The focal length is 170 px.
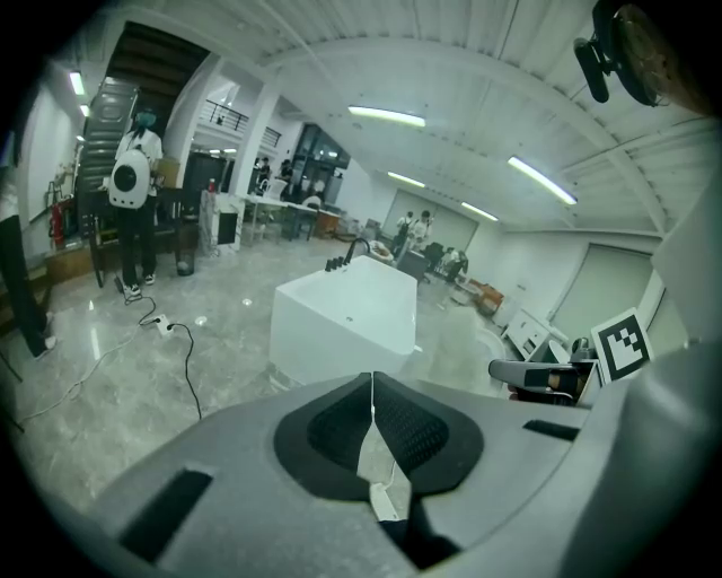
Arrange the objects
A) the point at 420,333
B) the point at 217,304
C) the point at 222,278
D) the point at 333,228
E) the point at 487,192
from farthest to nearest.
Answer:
the point at 333,228, the point at 487,192, the point at 420,333, the point at 222,278, the point at 217,304

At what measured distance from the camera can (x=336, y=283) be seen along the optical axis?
137.8cm

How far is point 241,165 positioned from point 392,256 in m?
3.98

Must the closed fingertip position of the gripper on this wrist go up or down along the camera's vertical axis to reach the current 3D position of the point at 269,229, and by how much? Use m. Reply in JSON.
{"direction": "up", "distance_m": 1.195}

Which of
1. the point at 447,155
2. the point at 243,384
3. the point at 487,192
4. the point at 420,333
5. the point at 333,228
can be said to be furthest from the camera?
the point at 333,228

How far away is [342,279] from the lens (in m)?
1.46

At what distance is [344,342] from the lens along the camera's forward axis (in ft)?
2.49

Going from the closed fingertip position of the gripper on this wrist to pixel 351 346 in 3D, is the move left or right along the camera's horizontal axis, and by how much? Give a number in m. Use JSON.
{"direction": "left", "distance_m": 0.079}

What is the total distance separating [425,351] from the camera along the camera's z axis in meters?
1.86

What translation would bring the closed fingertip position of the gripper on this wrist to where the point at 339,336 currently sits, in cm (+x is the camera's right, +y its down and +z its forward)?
(-13.6, 16.0, 65.0)

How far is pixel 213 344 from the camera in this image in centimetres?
90.3

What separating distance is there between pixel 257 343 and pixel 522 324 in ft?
13.28

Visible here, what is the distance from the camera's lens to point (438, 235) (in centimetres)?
565.4

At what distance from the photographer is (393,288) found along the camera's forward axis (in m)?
2.00

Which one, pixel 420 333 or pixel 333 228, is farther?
pixel 333 228

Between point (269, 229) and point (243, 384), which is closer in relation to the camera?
point (243, 384)

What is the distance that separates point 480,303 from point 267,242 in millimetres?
5231

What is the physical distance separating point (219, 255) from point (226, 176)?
150.5 cm

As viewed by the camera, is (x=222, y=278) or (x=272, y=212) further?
(x=272, y=212)

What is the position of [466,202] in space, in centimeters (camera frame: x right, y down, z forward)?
(325.9, -288.3, 479.8)

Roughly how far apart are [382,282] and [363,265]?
1.003 feet

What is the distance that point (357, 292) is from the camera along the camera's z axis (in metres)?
2.04

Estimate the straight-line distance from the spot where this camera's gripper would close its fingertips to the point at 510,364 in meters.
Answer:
0.18

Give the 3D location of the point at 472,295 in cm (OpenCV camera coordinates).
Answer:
(294.2, 13.7, 436.0)

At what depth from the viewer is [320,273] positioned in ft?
3.86

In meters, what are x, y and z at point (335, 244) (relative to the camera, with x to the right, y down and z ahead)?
(-0.887, -1.298, 4.691)

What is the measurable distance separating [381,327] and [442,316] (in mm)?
1768
